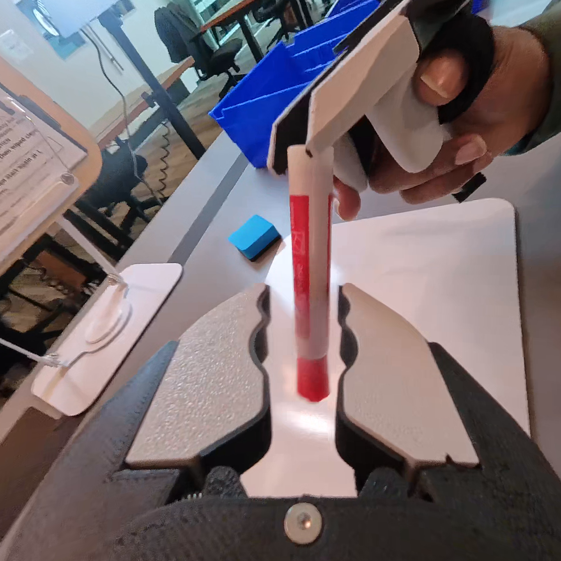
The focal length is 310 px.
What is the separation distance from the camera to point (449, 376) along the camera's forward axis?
0.253 feet

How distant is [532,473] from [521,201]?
269 mm

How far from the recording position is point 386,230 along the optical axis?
307 millimetres

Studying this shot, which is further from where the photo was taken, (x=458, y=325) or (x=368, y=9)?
(x=368, y=9)

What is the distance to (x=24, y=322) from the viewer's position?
2794 mm

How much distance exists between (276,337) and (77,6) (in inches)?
27.87

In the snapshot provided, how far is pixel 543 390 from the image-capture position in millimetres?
162

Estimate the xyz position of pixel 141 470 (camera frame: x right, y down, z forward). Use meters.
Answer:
(-0.027, 0.038, 0.060)

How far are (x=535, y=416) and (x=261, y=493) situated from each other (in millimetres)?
176

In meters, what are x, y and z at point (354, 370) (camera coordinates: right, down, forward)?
(0.020, 0.025, 0.081)

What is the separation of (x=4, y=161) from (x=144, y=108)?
1.74 m

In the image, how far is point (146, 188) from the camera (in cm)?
328.8

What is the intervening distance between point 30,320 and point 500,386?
340.8 cm

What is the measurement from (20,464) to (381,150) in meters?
0.48

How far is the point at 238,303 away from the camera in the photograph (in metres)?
0.11

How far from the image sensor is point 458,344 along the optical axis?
0.20m

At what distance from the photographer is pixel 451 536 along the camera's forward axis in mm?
43

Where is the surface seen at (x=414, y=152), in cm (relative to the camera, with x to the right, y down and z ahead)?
(6.0, -5.4, 13.8)

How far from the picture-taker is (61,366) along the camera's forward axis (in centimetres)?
43.3
